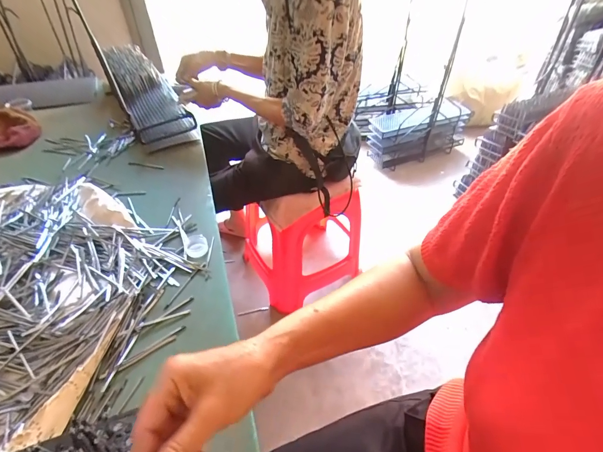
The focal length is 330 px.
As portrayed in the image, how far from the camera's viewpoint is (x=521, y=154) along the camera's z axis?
0.791 feet

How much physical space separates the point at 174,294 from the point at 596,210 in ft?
1.75

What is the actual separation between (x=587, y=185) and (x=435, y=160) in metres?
2.05

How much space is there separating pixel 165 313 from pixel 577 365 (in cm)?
48.7

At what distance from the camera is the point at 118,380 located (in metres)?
0.44

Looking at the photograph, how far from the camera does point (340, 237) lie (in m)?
1.53

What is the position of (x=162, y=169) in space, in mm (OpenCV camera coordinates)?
(-355, -144, 838)

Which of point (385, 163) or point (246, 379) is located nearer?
point (246, 379)

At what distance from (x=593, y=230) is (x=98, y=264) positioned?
2.143 feet

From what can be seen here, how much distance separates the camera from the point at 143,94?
3.255 feet

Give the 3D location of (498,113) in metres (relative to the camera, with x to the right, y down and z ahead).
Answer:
(0.888, -0.508, 1.480)

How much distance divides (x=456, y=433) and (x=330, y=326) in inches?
8.00

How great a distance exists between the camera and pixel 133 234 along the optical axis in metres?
0.63

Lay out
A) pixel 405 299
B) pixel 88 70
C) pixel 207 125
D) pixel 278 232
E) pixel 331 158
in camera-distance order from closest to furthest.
pixel 405 299
pixel 331 158
pixel 278 232
pixel 207 125
pixel 88 70

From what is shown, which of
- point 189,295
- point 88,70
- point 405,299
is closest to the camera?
point 405,299

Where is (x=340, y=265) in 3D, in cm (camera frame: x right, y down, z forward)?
(14.6, 14.7, 121.8)

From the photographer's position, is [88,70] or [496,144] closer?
[496,144]

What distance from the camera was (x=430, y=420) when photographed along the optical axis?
0.40 m

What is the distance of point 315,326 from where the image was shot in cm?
30.2

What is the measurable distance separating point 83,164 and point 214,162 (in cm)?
53.0

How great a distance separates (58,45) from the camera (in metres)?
1.55

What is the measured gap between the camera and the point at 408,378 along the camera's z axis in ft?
3.49

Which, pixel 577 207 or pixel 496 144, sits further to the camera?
pixel 496 144
